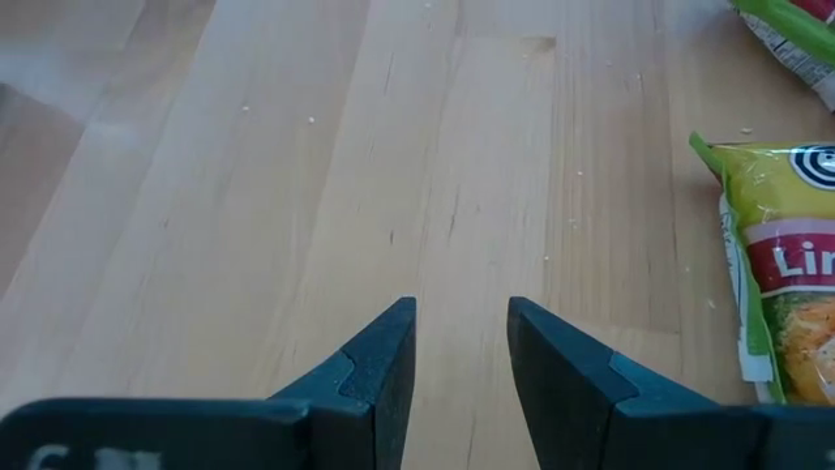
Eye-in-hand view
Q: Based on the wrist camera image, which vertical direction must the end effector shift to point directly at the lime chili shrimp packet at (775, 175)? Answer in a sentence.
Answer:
The gripper should go up.
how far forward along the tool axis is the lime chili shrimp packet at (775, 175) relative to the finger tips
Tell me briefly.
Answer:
3.3 centimetres from the fingertips.
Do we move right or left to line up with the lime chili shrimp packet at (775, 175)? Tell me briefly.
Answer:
Easy: right.
